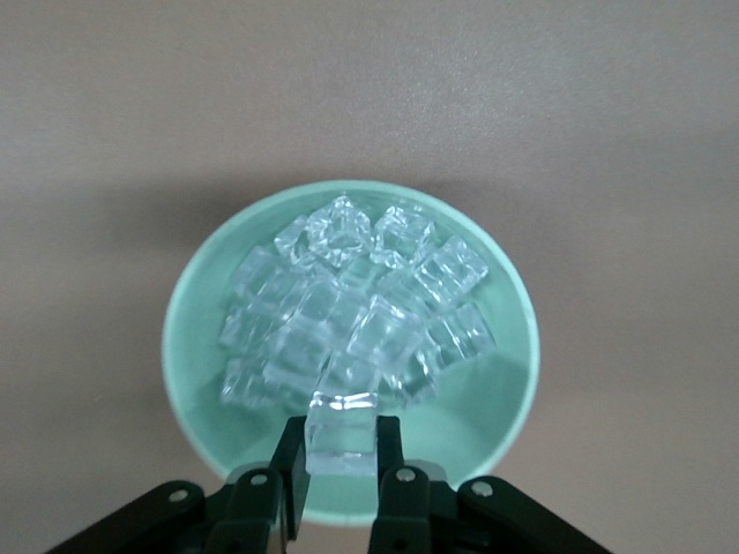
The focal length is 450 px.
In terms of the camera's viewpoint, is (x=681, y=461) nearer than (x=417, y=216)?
No

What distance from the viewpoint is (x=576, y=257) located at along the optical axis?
0.203 metres

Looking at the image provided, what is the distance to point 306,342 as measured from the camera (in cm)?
18.0

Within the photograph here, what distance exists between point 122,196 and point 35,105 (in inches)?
1.93

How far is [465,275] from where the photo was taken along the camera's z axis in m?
0.165

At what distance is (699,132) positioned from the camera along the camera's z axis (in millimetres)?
188

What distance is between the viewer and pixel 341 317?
17.8 centimetres

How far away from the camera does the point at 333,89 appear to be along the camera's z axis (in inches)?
7.25

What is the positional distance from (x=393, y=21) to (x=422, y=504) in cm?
17.2

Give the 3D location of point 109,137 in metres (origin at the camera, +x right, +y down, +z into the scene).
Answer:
(-0.112, -0.060, 0.189)

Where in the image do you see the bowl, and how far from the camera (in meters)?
(195, 381), 0.172 meters

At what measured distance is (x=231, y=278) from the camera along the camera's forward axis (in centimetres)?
17.0

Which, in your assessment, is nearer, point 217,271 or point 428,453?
point 217,271

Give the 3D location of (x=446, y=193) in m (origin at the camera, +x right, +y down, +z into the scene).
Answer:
(0.032, -0.037, 0.195)

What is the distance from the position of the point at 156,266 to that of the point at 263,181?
0.064 m

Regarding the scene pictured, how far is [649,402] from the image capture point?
22.2 centimetres

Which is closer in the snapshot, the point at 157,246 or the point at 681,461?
the point at 157,246

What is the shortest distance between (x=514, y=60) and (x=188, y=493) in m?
0.190
